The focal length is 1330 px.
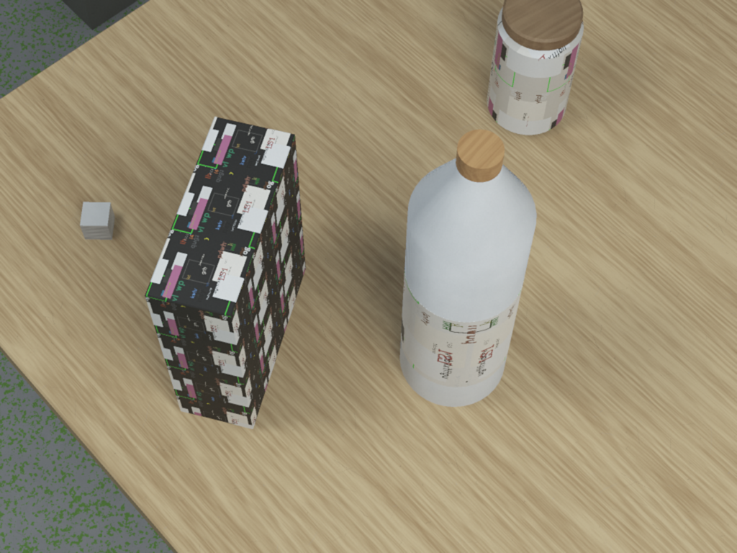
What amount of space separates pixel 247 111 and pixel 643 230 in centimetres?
37.7

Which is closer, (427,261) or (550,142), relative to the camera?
(427,261)

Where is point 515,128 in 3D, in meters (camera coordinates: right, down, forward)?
(0.134, -0.134, 1.208)

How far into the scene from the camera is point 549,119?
1199mm

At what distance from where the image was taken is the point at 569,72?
1.152m

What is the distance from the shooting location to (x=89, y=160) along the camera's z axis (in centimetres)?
120.5

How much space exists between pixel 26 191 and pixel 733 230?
24.77 inches

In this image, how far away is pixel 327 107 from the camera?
1234 millimetres

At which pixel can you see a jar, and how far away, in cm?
[534, 63], 112.1 cm

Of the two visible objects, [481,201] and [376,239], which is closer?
[481,201]

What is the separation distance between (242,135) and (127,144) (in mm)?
274

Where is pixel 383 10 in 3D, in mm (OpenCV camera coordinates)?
(15, -258, 1289)

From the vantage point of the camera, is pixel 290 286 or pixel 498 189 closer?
pixel 498 189

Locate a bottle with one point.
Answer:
[464,272]

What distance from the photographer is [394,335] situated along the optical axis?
1.122 meters

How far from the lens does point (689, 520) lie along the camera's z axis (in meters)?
1.045

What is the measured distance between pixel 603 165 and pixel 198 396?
16.83 inches

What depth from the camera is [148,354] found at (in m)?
1.113

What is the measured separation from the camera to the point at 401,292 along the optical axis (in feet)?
3.744
